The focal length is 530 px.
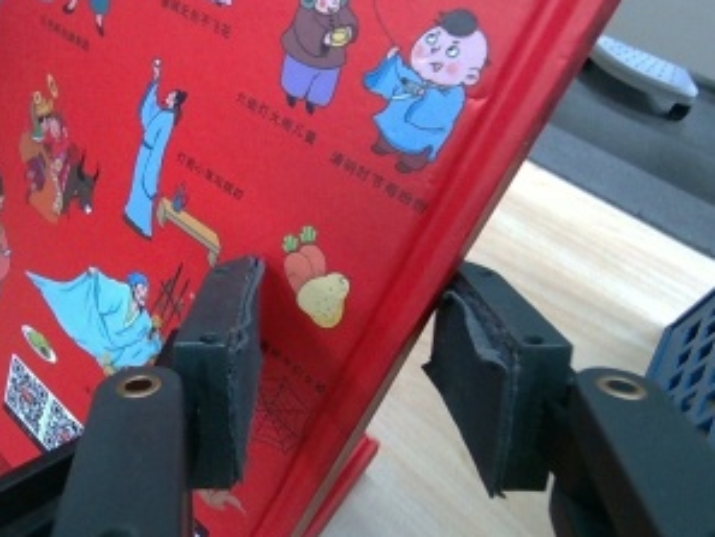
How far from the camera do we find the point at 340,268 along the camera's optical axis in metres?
0.09

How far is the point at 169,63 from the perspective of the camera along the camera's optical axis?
0.314 ft

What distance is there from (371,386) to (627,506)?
0.04 meters

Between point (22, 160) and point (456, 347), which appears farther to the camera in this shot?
point (22, 160)

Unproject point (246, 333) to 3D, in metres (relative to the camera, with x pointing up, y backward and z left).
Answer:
(-0.009, -0.073, 0.016)

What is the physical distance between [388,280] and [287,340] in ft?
0.07

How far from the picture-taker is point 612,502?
5.5 centimetres

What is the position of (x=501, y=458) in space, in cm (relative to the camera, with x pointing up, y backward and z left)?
(-2.7, -7.6, -2.0)

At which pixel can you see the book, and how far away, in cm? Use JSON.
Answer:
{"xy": [157, 95], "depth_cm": 9.8}

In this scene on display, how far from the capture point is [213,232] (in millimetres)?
97

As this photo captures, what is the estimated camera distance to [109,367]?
0.423 ft

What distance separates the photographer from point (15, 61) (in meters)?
0.13

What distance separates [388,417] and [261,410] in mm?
168

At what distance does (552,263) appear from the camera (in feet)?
1.14

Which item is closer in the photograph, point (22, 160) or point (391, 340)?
point (391, 340)

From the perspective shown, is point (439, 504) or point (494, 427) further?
point (439, 504)

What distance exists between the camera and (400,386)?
26.9cm

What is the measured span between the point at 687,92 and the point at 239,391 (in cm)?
193.6
